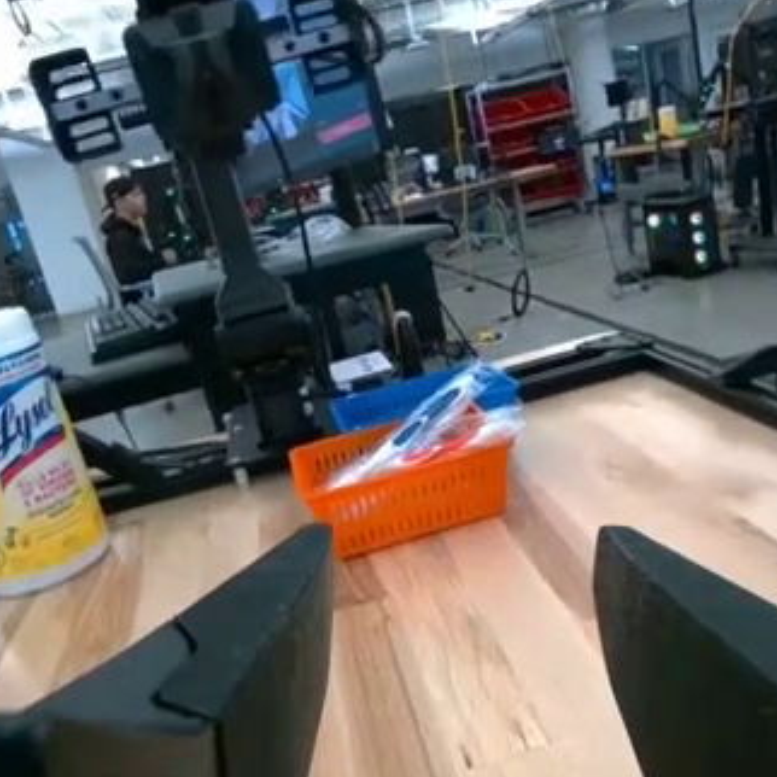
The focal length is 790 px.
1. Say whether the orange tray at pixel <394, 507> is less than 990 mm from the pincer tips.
yes
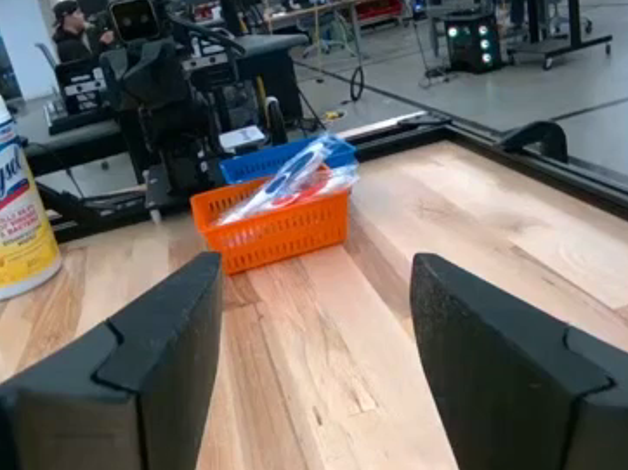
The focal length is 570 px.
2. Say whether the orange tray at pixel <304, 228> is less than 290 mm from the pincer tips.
no
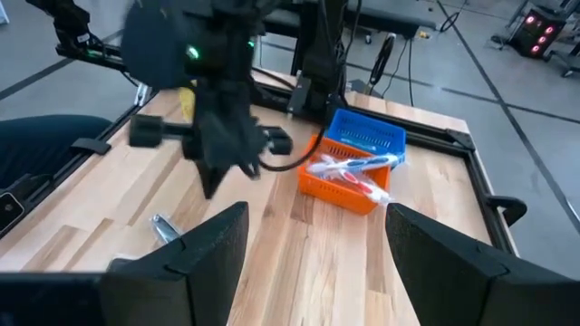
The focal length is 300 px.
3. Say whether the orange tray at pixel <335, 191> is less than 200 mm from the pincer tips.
no
